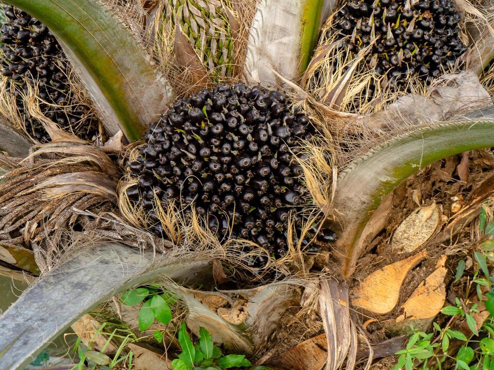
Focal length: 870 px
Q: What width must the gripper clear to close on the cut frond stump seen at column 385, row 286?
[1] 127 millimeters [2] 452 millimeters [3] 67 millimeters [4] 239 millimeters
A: [3] 67 millimeters
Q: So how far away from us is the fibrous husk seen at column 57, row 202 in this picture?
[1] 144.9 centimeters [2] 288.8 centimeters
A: [1] 144.9 centimeters
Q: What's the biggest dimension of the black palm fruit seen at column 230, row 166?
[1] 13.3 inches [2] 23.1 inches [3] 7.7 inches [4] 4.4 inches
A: [1] 13.3 inches
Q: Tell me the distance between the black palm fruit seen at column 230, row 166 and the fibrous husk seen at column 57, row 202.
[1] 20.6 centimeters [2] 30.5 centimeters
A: [2] 30.5 centimeters
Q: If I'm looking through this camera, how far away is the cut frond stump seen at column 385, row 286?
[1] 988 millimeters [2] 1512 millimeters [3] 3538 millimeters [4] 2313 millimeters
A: [2] 1512 millimeters
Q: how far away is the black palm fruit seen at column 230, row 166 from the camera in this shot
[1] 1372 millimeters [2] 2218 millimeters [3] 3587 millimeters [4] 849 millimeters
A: [1] 1372 millimeters
